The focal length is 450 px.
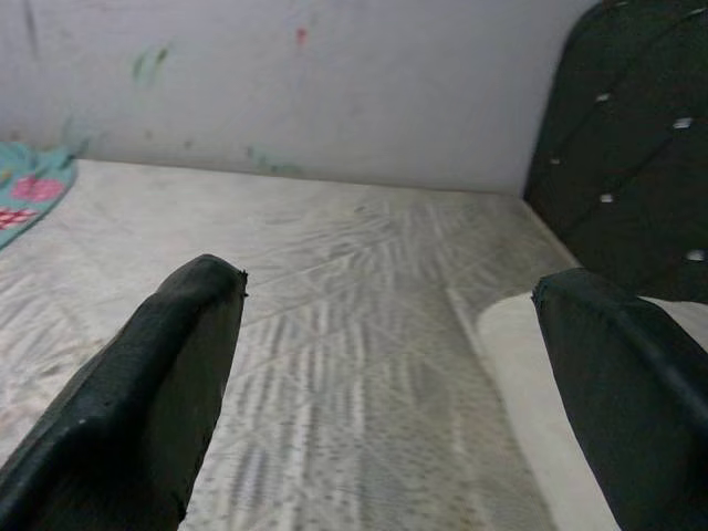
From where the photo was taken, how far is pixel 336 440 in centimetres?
55.6

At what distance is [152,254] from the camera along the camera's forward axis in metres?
0.90

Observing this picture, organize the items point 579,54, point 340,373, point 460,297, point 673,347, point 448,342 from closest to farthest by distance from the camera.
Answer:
1. point 673,347
2. point 340,373
3. point 448,342
4. point 460,297
5. point 579,54

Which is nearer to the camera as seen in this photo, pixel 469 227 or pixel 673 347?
pixel 673 347

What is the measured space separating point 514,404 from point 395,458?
17.0 centimetres

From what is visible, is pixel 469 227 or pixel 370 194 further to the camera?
pixel 370 194

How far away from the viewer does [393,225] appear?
43.23 inches

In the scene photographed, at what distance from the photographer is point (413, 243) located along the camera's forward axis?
3.370 ft

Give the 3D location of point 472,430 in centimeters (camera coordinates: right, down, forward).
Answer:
(15.7, 22.4, 59.3)

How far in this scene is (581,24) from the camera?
3.525ft

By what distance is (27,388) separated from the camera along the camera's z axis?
58.5 centimetres

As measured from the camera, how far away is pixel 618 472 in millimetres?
75

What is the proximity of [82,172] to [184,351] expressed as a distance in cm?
138.7

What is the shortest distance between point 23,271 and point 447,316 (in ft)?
2.51

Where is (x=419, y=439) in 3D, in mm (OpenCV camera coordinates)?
(84, 227, 571)

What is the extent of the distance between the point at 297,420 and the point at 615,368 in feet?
1.80

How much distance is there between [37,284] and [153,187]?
1.527 feet

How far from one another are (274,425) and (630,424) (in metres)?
0.55

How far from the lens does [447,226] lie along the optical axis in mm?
1119

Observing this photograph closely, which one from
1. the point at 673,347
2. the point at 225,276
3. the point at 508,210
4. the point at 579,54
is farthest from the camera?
the point at 508,210

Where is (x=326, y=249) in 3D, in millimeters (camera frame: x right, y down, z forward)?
(-57, -24, 970)

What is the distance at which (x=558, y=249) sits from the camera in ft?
3.43

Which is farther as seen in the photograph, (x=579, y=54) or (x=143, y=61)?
(x=143, y=61)
